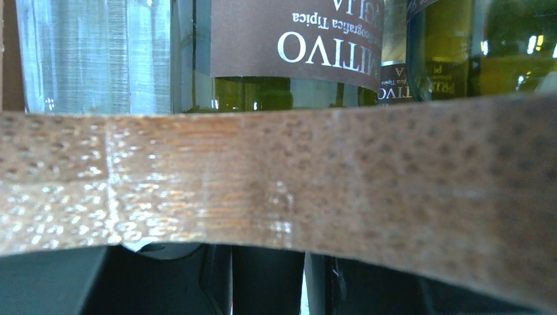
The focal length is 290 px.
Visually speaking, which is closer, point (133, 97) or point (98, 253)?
point (98, 253)

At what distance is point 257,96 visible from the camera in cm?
8.3

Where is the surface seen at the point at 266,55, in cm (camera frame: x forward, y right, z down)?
(8.1, -0.3, -3.0)

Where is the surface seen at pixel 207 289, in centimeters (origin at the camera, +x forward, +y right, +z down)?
(6.8, -1.6, 3.1)

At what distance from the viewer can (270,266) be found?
4.02 inches

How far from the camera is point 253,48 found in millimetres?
81

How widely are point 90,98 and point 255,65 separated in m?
0.26

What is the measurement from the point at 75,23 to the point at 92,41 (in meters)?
0.03

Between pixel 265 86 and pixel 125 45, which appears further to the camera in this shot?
pixel 125 45

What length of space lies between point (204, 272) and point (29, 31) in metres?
0.34

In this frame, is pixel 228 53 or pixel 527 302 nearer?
pixel 527 302

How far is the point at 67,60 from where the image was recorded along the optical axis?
0.28 m

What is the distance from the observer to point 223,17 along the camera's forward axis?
8.3cm

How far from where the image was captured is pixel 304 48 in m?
0.08

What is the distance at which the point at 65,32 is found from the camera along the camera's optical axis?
11.18 inches

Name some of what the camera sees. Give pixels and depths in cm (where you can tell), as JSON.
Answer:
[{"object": "scalloped rail", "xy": [329, 178]}, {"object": "label", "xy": [295, 39], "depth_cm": 8.2}]

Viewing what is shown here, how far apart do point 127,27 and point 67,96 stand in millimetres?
90

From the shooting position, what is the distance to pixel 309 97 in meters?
0.08
